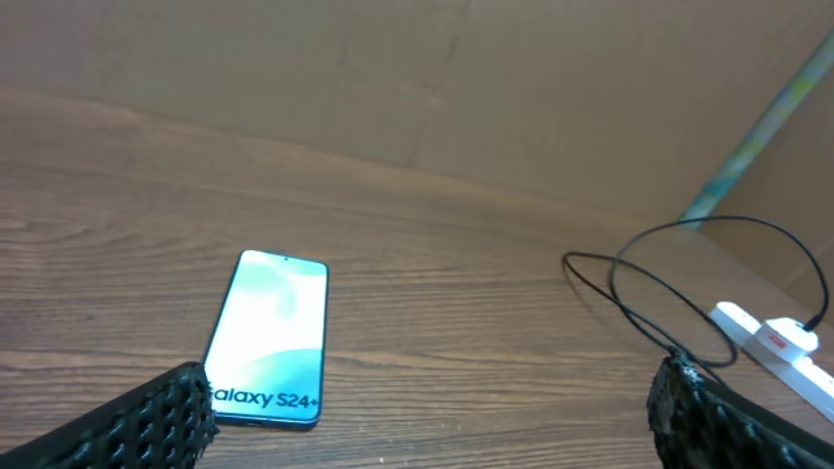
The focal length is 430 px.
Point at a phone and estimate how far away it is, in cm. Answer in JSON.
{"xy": [265, 353], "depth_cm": 27.7}
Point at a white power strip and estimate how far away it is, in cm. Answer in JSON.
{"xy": [774, 340], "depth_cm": 51.2}
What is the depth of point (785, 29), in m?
0.750
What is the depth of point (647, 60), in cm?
69.7
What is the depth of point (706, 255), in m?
0.837
